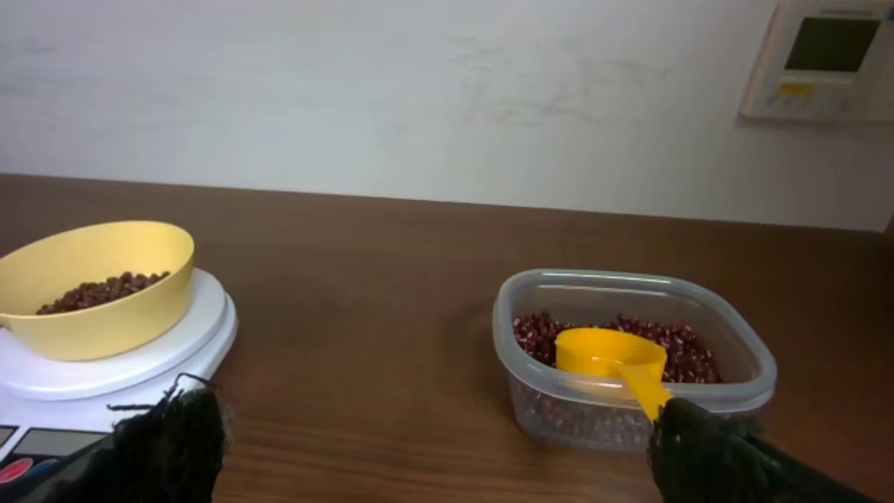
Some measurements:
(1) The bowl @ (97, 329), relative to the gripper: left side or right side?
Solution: Easy: left.
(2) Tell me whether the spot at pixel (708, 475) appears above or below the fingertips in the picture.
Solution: In the picture, the spot at pixel (708, 475) is below the fingertips.
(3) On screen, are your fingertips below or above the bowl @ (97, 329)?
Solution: In the image, the fingertips are below the bowl @ (97, 329).
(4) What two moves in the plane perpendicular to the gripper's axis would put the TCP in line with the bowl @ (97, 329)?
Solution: Shift 8 in left and 3 in down.
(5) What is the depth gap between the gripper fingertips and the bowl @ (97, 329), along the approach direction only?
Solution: 6 in ahead.
